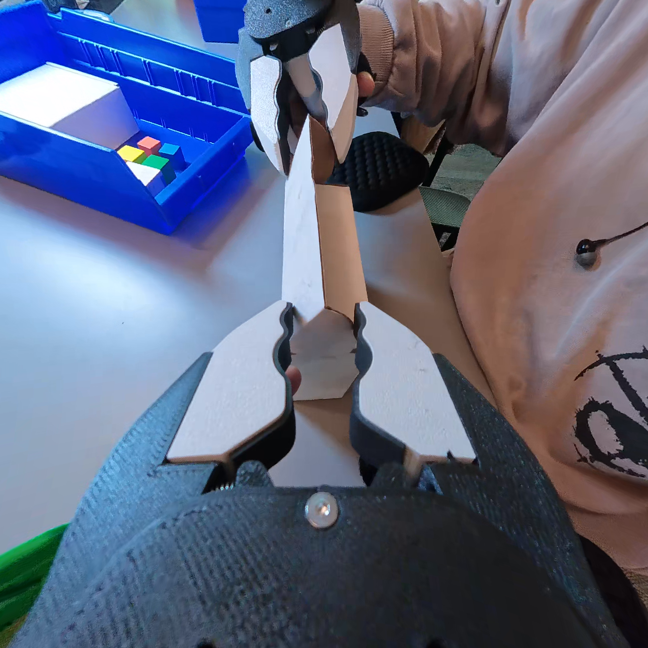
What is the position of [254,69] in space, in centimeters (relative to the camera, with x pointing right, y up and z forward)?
(-5.5, 20.1, 21.4)

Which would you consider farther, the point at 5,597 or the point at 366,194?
the point at 366,194

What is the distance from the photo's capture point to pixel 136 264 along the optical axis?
29.2cm

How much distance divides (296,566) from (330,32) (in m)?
0.292

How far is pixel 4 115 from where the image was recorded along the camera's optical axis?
9.03 inches

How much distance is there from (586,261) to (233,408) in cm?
30.9

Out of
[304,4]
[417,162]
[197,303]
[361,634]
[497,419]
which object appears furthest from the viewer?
[417,162]

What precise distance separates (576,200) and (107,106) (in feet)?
1.784

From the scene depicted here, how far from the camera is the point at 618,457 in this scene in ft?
0.719

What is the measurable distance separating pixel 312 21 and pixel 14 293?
0.351 metres

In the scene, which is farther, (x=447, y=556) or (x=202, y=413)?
(x=202, y=413)

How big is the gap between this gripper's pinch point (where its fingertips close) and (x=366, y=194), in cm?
28.1

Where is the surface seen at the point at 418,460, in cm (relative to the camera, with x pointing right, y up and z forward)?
(2.2, -3.1, 6.2)

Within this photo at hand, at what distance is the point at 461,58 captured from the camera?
1.053ft

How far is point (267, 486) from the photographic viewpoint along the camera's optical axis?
5.6 centimetres

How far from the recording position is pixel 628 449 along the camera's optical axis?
213mm

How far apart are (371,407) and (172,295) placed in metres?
0.270

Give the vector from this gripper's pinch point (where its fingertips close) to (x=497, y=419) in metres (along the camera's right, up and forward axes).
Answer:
(0.046, -0.034, -0.073)

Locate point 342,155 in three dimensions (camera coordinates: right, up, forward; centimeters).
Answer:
(1.3, 12.3, 19.9)

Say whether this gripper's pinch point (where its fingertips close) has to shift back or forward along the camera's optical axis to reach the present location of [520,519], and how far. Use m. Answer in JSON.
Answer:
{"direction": "back", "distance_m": 0.092}

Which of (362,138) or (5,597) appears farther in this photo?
(362,138)

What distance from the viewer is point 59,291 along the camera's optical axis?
267 millimetres

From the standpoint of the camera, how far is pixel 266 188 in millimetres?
376

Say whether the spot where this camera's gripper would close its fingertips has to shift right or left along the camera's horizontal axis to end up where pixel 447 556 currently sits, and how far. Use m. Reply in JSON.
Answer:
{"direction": "right", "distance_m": 0.020}

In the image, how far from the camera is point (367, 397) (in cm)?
7.7

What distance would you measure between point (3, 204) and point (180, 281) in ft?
0.764

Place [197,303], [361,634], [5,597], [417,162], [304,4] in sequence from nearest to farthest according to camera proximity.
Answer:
[361,634], [5,597], [304,4], [197,303], [417,162]
